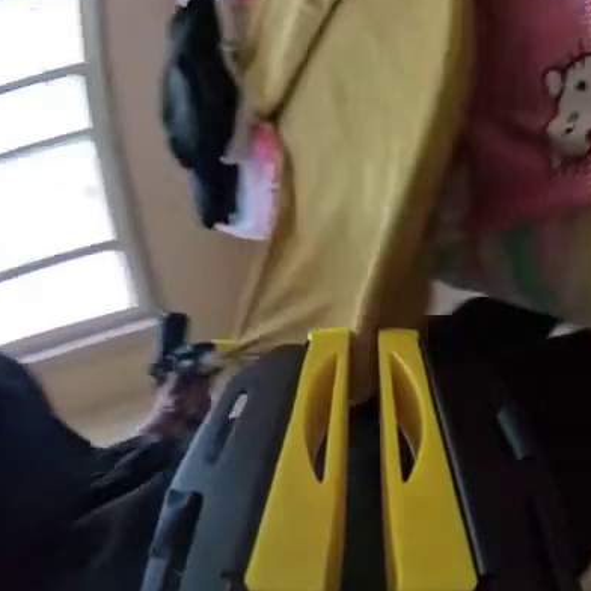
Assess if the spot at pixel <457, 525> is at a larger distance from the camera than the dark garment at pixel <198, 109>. no
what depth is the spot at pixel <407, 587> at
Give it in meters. ~0.053 meters
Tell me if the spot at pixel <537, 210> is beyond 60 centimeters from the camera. no
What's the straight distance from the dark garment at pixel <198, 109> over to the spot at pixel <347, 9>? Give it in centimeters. ~44.6 centimeters
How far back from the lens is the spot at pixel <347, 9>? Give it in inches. ~16.0 inches
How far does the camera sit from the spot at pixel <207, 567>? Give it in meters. ~0.059 meters
